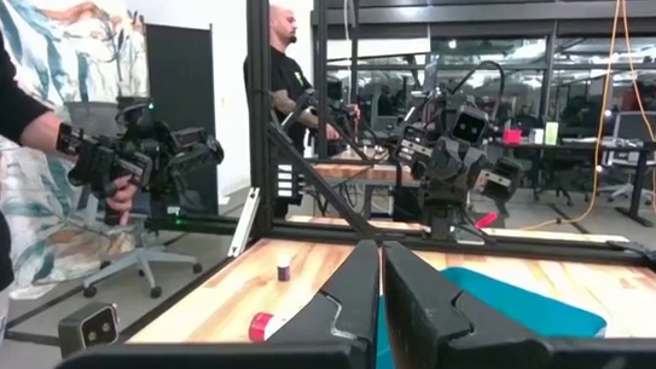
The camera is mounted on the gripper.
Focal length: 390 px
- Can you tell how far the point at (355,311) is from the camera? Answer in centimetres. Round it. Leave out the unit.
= 7
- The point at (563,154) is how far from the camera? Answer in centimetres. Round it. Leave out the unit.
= 362
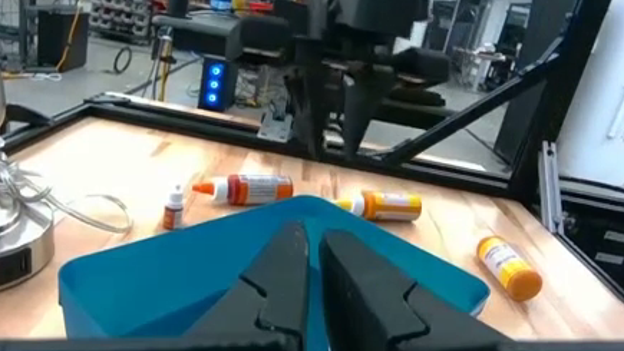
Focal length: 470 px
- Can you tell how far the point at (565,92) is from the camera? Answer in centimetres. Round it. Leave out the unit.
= 83
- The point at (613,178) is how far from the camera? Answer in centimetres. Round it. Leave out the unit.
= 330
